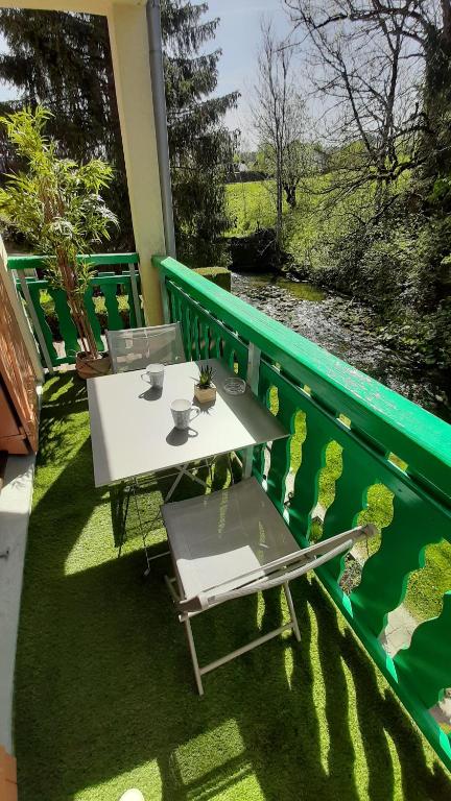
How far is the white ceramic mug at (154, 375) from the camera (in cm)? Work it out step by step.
Edge pixels: (155, 363), (155, 389)
Real size ≈ 15.1 cm
Size in pixels = 389 - 363 = 26 px
Focal length ≈ 360 px
Distance from the camera = focal length × real size / size in pixels = 360 × 15.1 / 26 = 209.1 cm
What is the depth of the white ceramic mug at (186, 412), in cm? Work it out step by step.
Edge pixels: (182, 398), (182, 430)
Real size ≈ 15.8 cm
Size in pixels = 430 - 398 = 32 px
Distance from the camera = focal length × real size / size in pixels = 360 × 15.8 / 32 = 177.8 cm
